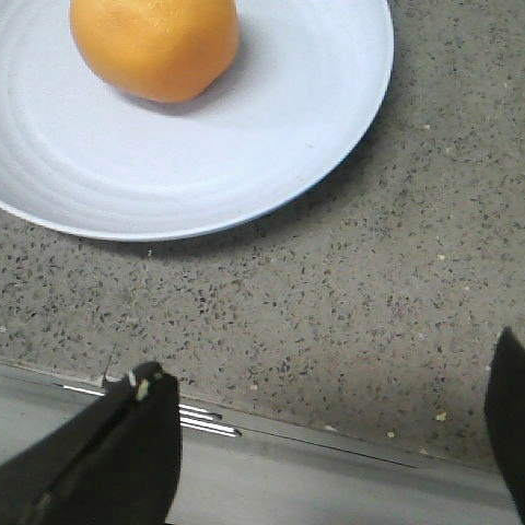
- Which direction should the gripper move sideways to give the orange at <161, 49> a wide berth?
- Right.
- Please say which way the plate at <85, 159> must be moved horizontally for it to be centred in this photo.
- Right.
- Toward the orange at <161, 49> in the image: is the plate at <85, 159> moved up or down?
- Up.
